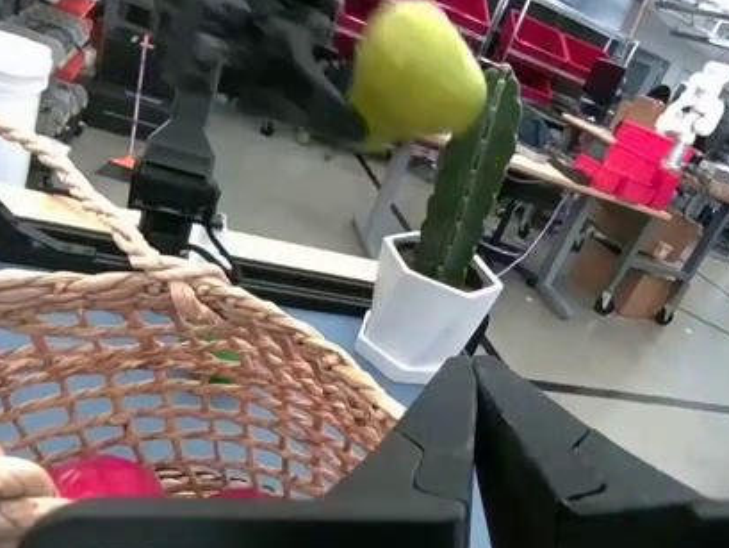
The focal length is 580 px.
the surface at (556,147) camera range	3.44 m
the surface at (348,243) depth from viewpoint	3.07 m
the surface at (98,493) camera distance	0.33 m
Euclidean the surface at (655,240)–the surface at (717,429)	1.18 m
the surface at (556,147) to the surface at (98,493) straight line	3.50 m
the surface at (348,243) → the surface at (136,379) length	2.70 m
